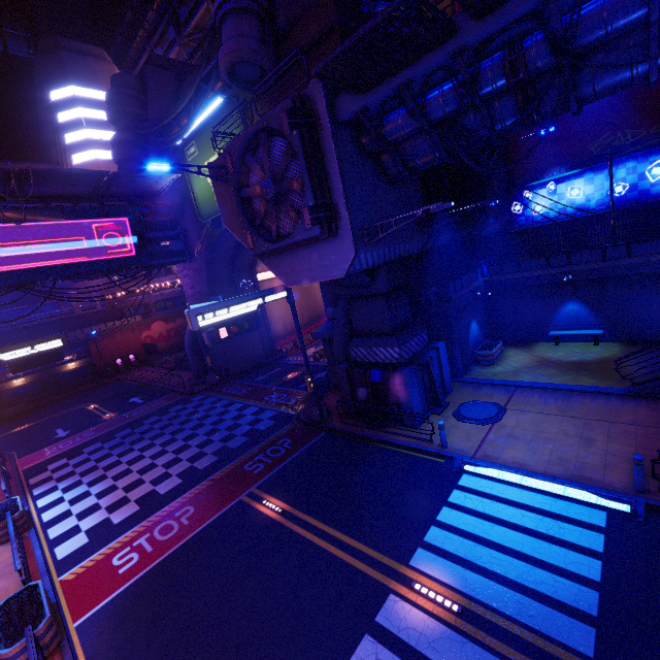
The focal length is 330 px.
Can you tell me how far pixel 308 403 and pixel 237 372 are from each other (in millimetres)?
12007

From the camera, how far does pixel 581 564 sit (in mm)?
7648

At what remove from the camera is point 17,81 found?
5997 centimetres

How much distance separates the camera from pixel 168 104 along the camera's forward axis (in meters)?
27.6

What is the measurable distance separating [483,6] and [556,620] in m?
13.3

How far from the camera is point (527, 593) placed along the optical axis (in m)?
7.31

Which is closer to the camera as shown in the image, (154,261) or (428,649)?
(428,649)

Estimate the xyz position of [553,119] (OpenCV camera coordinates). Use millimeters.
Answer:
(5793, -5472, 8562)

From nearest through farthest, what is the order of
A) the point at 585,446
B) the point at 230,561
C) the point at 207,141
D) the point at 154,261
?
the point at 230,561, the point at 585,446, the point at 207,141, the point at 154,261

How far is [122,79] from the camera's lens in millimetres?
25672

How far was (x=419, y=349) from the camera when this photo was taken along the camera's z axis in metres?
15.8

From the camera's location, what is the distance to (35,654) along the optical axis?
6965 millimetres

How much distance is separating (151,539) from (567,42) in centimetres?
1875

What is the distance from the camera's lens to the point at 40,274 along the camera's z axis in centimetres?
2091

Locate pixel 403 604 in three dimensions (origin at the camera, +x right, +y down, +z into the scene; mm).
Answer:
(1712, 6383, 7664)

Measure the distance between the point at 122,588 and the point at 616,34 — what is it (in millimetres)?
19205

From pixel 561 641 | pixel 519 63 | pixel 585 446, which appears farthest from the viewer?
pixel 585 446

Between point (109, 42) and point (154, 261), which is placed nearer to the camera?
point (154, 261)

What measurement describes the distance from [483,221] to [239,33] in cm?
1657

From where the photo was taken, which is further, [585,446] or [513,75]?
[585,446]

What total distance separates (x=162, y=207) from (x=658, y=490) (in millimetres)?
31732

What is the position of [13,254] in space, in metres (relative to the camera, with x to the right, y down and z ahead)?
(-18.89, -4.53, 19.72)

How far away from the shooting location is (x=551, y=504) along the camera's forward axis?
9.39 metres
